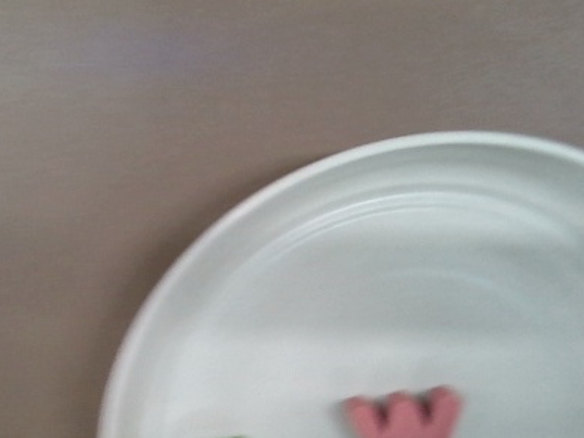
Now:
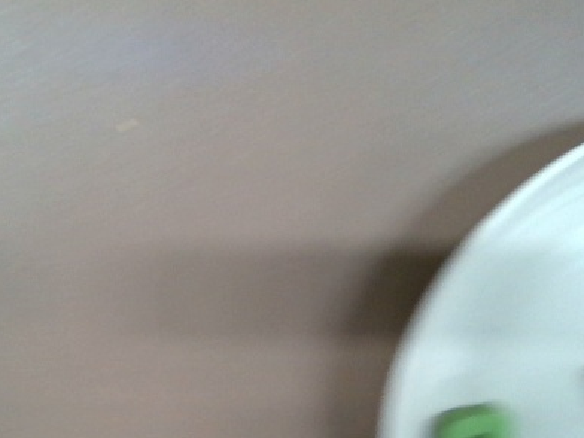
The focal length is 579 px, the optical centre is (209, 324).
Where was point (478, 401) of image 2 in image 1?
[223, 435]
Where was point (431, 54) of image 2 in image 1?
[153, 86]
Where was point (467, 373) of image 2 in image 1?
[207, 407]
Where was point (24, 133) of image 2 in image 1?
out of view
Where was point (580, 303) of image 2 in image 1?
[318, 340]
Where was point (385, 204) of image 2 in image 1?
[118, 236]
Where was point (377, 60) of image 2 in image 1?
[99, 91]
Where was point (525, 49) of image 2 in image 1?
[249, 83]
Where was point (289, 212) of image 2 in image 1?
[23, 242]
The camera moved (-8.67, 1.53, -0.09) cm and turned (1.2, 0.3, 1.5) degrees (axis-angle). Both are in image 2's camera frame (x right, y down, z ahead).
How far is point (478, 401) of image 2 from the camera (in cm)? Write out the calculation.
Same point in image 1: (223, 435)
Lens distortion: small
Without the rotation = (223, 435) rotated by (-1.2, -0.3, -1.5) degrees = (223, 447)
Disparity in x = 223 - 478 = -255 px
Pixels from centre = 223 - 209 = 14 px
Depth = (focal length * move right - pixels from centre * move ahead) / disparity = (579 * (-8.67) - 14 * (-0.09)) / (-255) = (-5019.93 - (-1.26)) / (-255) = -5018.67 / (-255) = 19.7 cm
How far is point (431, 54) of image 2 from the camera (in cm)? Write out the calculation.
Same point in image 1: (153, 86)
Lens distortion: small
Without the rotation = (153, 86) rotated by (-1.2, -0.3, -1.5) degrees = (144, 101)
Disparity in x = 144 - 431 = -287 px
Pixels from centre = 144 - 209 = -65 px
Depth = (focal length * move right - pixels from centre * move ahead) / disparity = (579 * (-8.67) - (-65) * (-0.09)) / (-287) = (-5019.93 - 5.85) / (-287) = -5025.78 / (-287) = 17.5 cm
